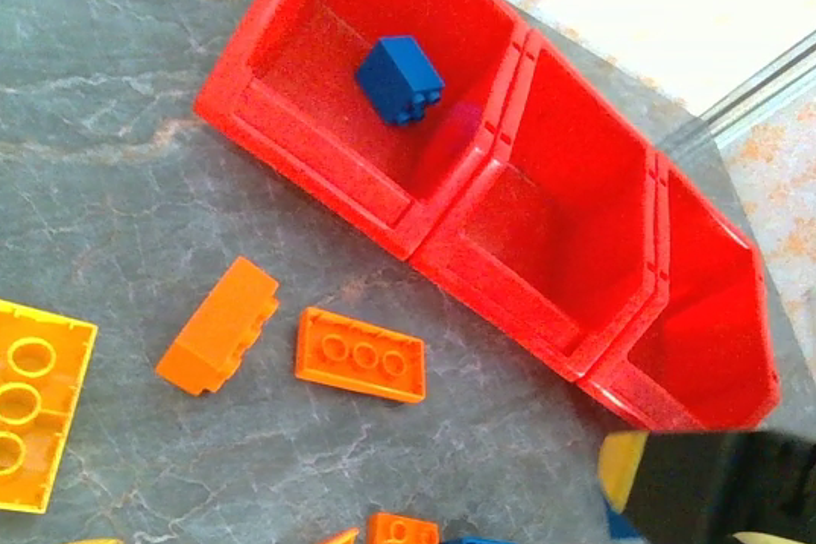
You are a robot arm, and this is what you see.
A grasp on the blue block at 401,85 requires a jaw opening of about 4.2 cm.
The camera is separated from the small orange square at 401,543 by 25.1 cm.
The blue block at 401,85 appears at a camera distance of 35.2 cm.
